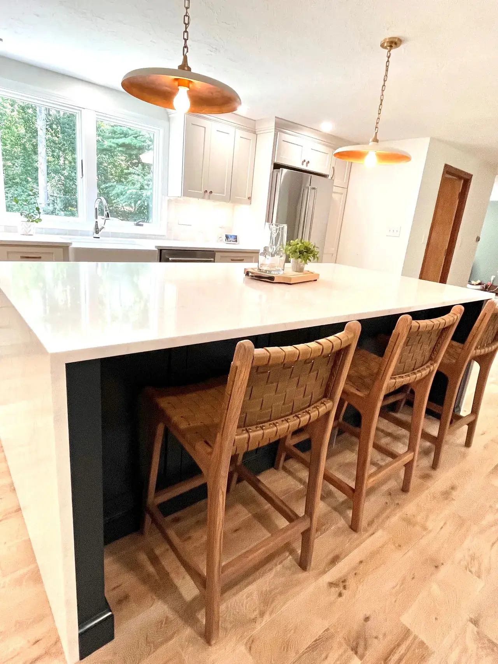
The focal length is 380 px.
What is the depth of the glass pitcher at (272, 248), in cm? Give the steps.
Opposite edges: (275, 223), (270, 274)
True size ~ 25.1 cm
Size in pixels = sqrt((275 - 270)**2 + (274 - 223)**2) = 51 px
Distance from the camera = focal length * true size / size in pixels = 380 * 25.1 / 51 = 187.0 cm
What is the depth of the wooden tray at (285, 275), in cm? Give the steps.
Opposite edges: (244, 274), (318, 278)
True size ~ 36.4 cm
Size in pixels = sqrt((318 - 244)**2 + (278 - 274)**2) = 74 px
Distance from the camera = focal length * true size / size in pixels = 380 * 36.4 / 74 = 186.9 cm
